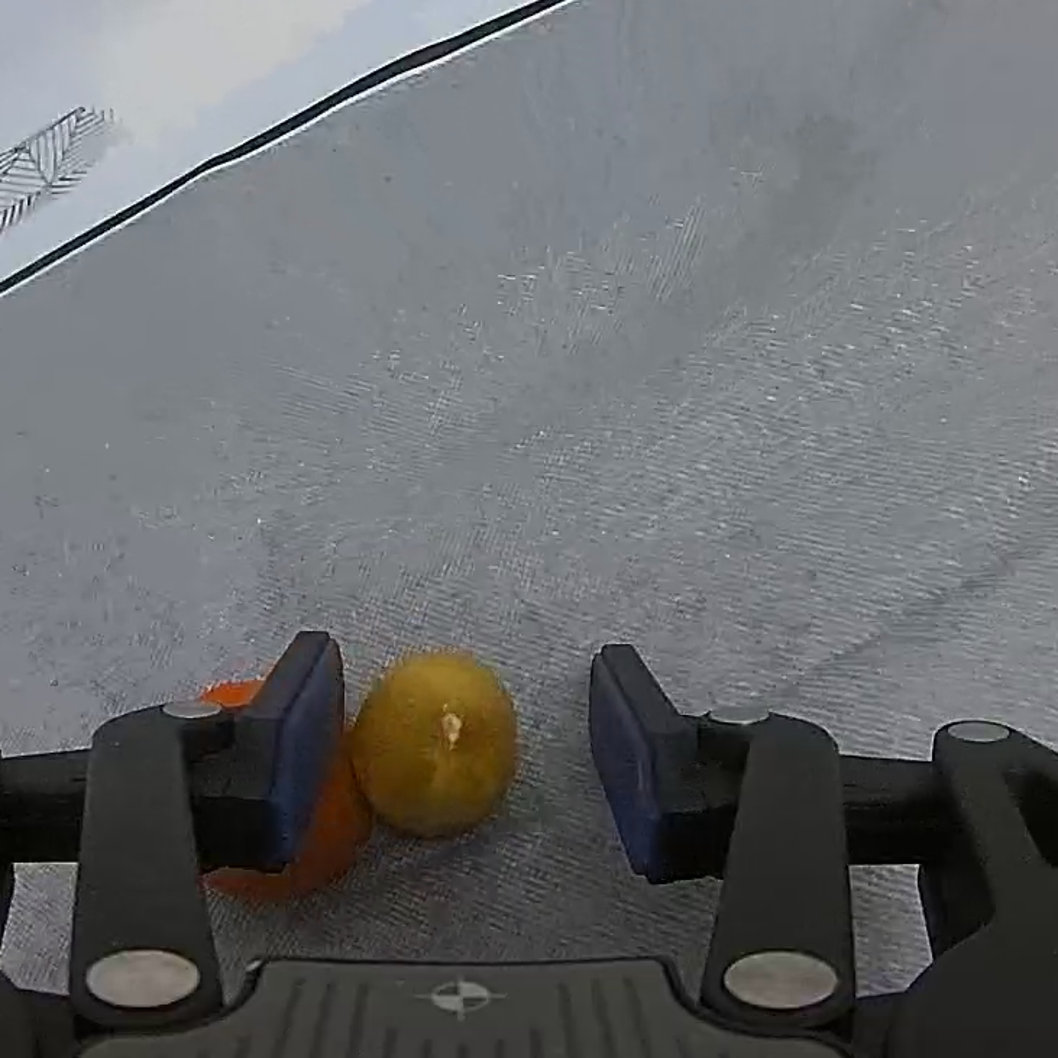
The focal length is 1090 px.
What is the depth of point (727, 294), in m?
0.206
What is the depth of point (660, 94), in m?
0.249
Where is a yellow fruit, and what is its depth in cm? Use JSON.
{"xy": [430, 738], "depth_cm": 15.6}
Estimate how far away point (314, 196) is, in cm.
27.4
